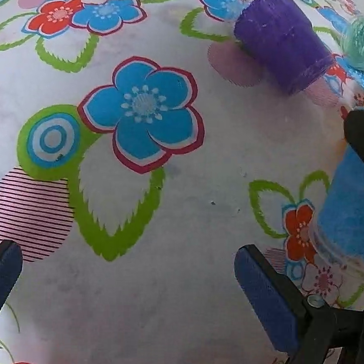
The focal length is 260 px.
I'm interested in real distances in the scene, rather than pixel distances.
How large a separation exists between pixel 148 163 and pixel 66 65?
0.108 metres

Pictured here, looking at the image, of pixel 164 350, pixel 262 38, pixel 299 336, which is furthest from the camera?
pixel 262 38

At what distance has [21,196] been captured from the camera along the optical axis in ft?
0.441

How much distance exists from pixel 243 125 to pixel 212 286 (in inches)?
4.40

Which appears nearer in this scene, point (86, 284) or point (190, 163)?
point (86, 284)

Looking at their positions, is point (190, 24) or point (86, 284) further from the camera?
point (190, 24)

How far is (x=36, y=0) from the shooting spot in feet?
0.664

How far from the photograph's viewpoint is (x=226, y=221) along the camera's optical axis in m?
0.155

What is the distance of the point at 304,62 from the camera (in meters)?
0.163

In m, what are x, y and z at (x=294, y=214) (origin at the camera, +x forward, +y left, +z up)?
(0.165, -0.079, -0.023)

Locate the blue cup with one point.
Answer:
(361, 207)

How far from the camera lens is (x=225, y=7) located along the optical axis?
9.42 inches

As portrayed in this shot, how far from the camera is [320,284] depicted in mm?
152

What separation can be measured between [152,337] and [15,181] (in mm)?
127

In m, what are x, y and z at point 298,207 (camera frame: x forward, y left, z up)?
(0.168, -0.083, -0.018)

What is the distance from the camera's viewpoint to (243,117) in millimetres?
184

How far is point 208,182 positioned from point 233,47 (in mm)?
138

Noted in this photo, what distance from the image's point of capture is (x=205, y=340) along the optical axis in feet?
0.421
